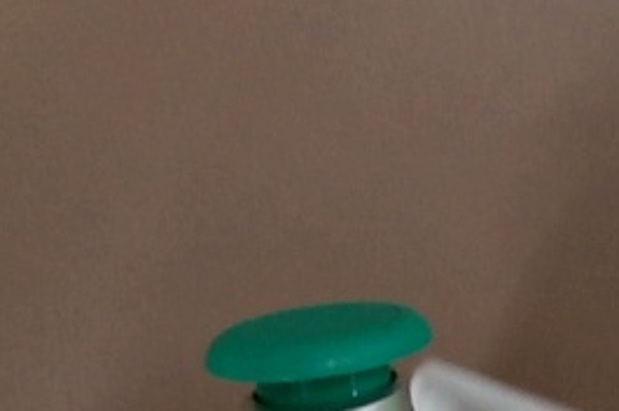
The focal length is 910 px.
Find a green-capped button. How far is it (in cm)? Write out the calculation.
Location: (323, 358)
Edges: (212, 373), (423, 347)
Size in pixels = √((423 - 212)² + (373 - 347)²) = 213 px
Physical size ≈ 3.6 cm
Distance from the camera = focal length × physical size / size in pixels = 910 × 3.6 / 213 = 15.4 cm
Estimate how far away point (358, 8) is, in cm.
29.7
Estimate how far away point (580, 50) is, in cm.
29.7
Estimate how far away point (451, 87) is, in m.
0.299
